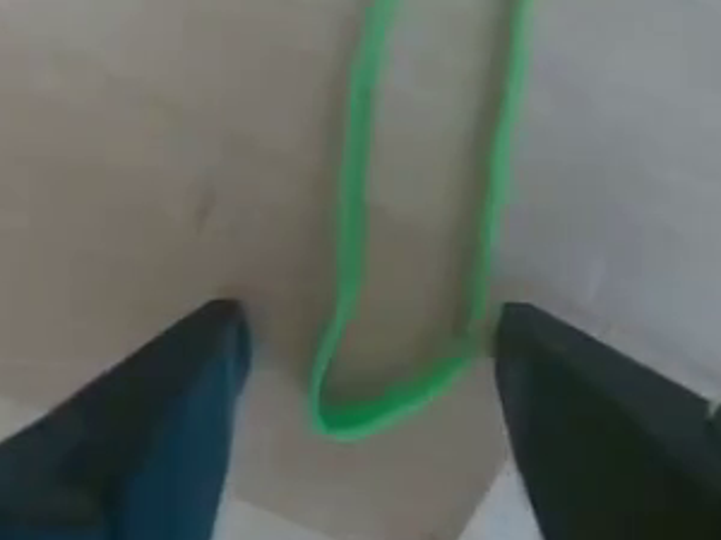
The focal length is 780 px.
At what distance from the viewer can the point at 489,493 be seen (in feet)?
0.372

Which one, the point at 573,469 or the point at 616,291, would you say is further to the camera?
the point at 616,291

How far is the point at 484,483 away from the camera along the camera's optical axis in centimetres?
11.3

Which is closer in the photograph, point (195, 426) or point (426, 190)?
point (195, 426)

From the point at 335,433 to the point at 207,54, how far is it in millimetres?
52

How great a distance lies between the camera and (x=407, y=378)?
10.6cm

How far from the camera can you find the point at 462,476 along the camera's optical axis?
0.112m

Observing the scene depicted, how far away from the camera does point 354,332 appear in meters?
0.103

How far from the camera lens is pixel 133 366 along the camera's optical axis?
80 millimetres

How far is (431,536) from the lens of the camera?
0.114 meters

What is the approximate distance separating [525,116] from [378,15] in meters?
0.022

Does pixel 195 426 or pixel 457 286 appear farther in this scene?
pixel 457 286

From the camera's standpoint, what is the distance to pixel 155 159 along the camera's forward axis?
0.303 feet

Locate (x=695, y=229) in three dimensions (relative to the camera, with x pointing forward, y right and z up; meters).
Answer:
(0.107, 0.044, 0.006)

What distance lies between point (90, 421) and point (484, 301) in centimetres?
5.5

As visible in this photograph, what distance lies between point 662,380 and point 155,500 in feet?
0.167

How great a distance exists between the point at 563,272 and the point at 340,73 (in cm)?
3.9

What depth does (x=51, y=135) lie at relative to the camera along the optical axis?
0.294 ft

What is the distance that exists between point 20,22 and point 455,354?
6.8 cm

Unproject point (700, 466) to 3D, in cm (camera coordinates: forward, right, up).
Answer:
(6.6, 2.7, -1.6)

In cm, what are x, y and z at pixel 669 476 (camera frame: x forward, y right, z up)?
(6.9, 2.6, -1.7)
